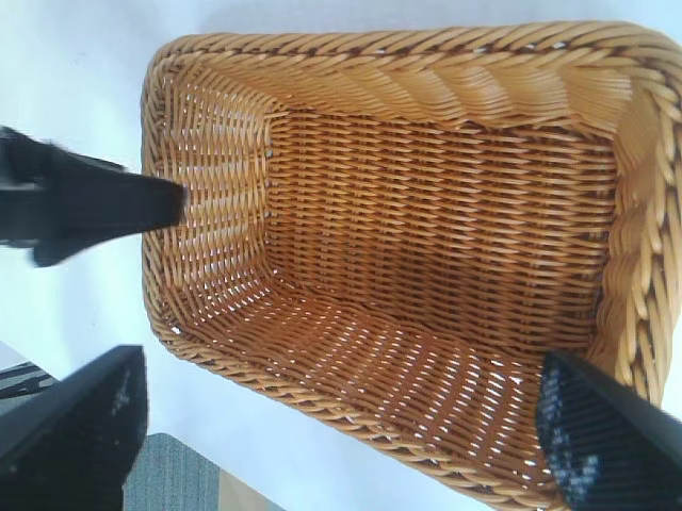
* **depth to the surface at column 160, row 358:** 48.8 cm.
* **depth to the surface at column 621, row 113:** 21.9 cm.
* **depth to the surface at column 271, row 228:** 38.5 cm.
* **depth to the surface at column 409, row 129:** 31.9 cm.
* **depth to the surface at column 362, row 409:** 25.1 cm.
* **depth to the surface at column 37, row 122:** 54.1 cm.
